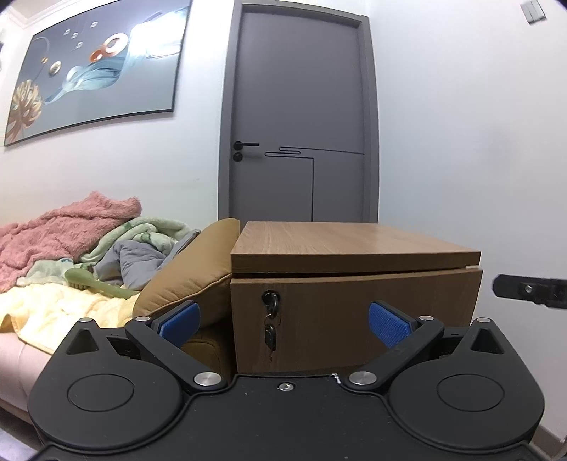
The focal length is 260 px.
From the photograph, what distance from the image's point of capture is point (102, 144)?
119.6 cm

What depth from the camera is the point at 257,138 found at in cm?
142.5

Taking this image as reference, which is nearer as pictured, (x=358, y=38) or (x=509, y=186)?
(x=509, y=186)

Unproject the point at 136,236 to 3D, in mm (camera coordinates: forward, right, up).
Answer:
(836, -539, 3)

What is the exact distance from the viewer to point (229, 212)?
141.4 centimetres

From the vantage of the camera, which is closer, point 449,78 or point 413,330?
point 413,330

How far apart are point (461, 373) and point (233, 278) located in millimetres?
297

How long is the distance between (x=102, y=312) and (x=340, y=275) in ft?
1.495

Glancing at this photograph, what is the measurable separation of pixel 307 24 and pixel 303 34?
0.106 m

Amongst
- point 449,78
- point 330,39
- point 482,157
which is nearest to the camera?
point 482,157

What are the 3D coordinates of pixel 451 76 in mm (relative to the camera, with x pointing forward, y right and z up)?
(793, 684, 671)

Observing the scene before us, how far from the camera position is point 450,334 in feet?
0.274

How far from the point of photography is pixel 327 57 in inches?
55.85

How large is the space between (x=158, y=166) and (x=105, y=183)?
1.174ft

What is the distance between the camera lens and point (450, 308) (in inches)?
13.98

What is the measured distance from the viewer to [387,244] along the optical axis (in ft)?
1.366

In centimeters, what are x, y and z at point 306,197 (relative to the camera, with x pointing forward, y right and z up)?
(153.4, 11.0, 23.0)

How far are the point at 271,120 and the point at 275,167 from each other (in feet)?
0.928

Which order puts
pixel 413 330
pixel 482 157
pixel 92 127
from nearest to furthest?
pixel 413 330 → pixel 482 157 → pixel 92 127

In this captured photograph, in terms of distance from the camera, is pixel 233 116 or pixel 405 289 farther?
pixel 233 116

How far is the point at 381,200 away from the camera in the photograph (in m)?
1.514

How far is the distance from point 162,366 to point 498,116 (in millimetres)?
1032

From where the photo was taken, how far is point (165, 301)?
304 mm
